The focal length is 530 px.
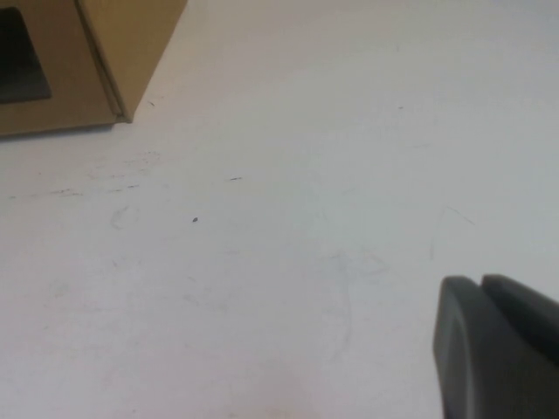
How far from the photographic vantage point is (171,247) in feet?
1.066

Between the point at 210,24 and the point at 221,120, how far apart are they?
0.209 meters

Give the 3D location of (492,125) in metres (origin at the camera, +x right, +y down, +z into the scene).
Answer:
(0.152, -0.063, 0.369)

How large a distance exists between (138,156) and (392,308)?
0.236m

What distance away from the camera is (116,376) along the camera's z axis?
261mm

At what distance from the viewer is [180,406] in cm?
24.3

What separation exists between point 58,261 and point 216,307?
0.116 meters

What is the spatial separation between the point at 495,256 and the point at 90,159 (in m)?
0.301

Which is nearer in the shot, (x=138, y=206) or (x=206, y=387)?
(x=206, y=387)

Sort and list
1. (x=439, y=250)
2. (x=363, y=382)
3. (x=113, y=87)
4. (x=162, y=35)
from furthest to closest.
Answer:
1. (x=162, y=35)
2. (x=113, y=87)
3. (x=439, y=250)
4. (x=363, y=382)

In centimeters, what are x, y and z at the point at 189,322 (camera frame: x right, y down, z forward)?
(-4.4, 5.7, 27.9)

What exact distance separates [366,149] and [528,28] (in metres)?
0.223

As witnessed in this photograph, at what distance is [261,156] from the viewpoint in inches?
15.08

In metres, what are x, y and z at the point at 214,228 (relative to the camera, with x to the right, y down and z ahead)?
(-0.037, 0.008, 0.332)

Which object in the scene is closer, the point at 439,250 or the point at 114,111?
the point at 439,250

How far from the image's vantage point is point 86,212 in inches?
14.37

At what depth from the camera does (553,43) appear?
0.443 meters

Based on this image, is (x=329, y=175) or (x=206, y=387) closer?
(x=206, y=387)

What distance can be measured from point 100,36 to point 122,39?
4.4 centimetres

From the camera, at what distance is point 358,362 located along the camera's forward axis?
24.6cm

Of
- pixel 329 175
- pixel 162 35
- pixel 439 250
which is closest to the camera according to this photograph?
pixel 439 250

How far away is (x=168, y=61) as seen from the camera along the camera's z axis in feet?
1.739

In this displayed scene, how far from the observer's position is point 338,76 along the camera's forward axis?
457 millimetres
